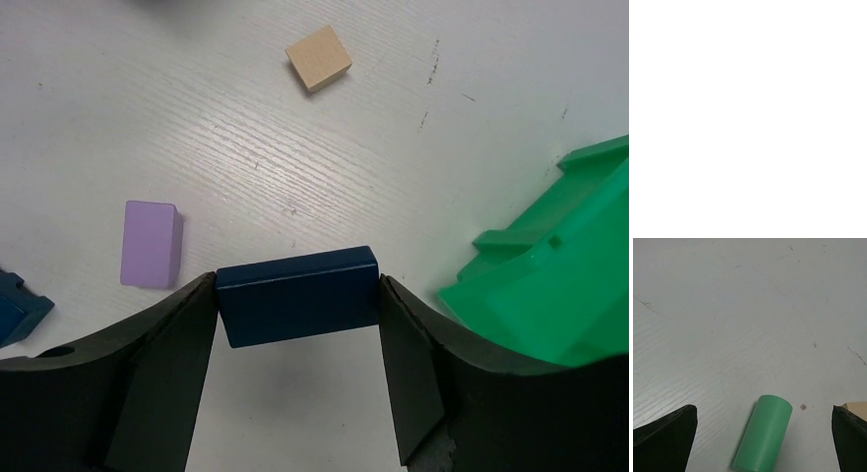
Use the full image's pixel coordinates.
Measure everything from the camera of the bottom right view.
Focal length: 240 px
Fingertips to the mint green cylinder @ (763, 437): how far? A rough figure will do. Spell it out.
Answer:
four centimetres
